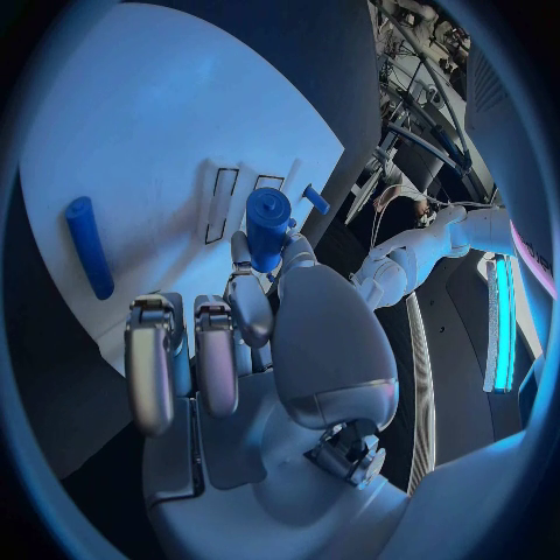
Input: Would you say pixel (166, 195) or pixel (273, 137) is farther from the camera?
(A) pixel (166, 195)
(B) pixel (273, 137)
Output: B
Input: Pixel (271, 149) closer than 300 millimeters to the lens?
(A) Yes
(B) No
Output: A
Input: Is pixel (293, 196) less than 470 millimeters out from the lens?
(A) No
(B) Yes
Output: B
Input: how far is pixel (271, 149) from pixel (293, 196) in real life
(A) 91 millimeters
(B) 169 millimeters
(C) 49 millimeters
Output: A
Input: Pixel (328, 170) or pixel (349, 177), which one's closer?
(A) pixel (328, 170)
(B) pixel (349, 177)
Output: A
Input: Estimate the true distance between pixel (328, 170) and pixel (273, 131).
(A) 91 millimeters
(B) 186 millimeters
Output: B
